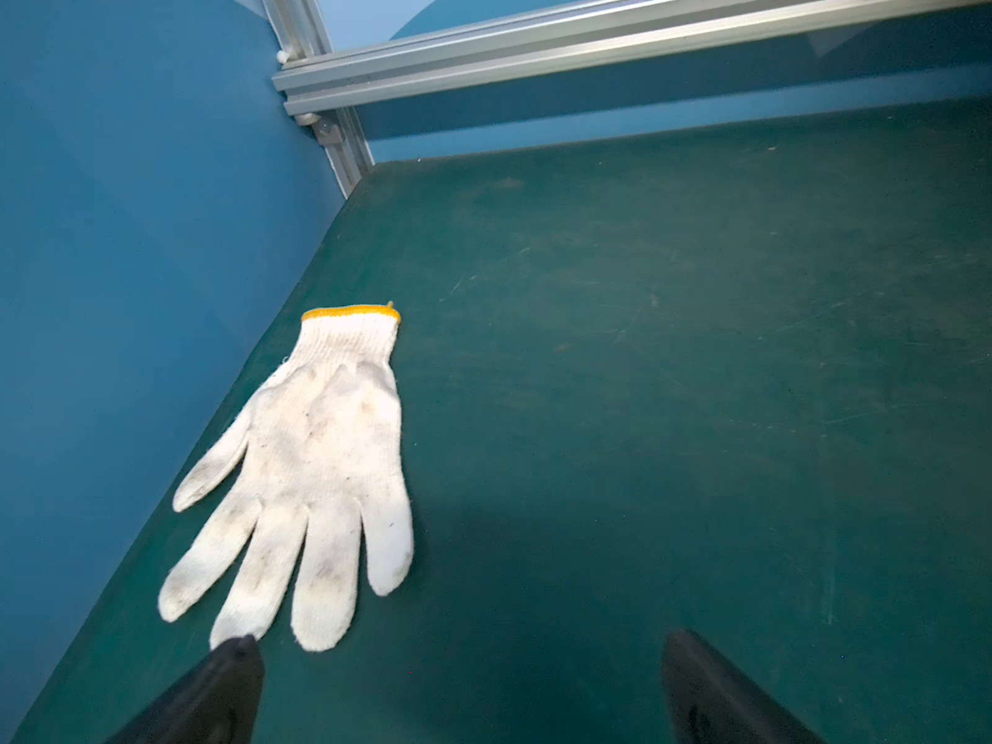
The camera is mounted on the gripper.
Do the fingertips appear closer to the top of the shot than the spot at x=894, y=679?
Yes.

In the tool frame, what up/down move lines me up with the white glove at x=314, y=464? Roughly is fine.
You'd move 5 cm down.

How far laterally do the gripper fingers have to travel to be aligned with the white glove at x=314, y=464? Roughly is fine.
Should be 8 cm left.

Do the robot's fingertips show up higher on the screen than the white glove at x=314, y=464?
No.

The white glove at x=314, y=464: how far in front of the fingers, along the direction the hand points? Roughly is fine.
13 cm forward.

